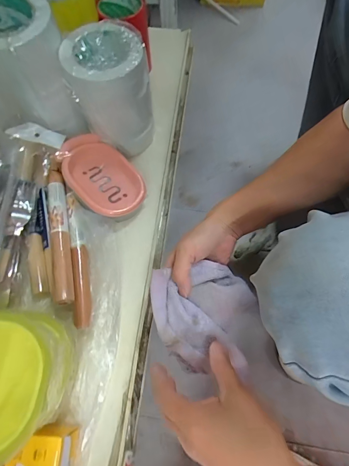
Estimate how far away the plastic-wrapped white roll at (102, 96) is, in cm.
44.9
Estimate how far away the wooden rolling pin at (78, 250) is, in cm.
43.5
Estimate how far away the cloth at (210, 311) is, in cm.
34.6
